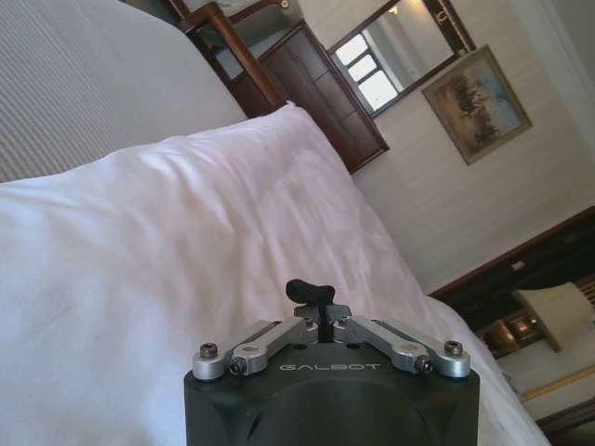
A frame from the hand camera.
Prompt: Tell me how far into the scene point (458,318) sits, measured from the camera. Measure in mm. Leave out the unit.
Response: 1683

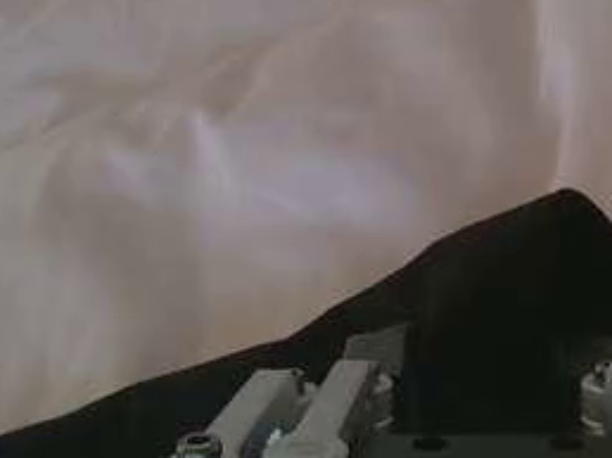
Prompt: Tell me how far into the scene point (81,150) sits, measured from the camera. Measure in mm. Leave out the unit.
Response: 411

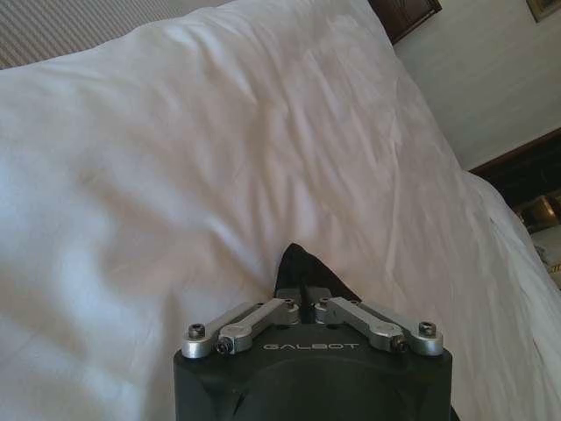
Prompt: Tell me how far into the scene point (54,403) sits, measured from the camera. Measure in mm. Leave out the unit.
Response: 121

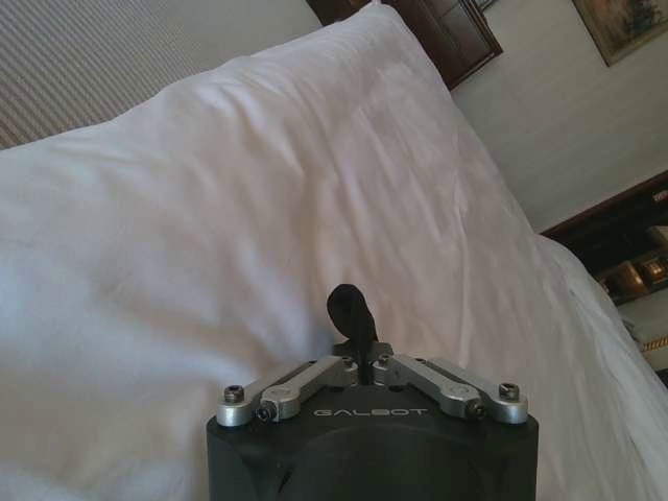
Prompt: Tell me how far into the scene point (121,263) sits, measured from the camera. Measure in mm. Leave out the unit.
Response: 163

